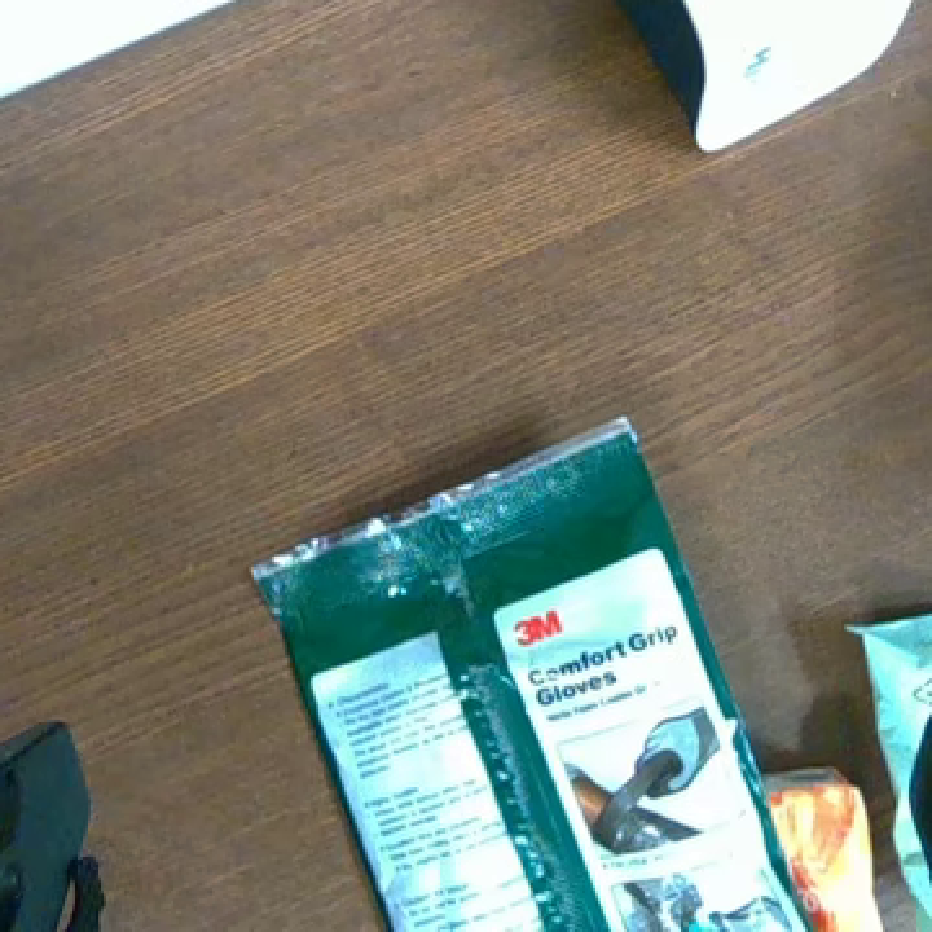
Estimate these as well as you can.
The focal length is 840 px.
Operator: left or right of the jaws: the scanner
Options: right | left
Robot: right
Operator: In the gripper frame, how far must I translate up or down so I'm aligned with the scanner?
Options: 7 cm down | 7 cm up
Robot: 7 cm up
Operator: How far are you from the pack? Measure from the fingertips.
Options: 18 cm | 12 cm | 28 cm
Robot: 18 cm
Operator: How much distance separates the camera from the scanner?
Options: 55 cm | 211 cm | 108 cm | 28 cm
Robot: 28 cm
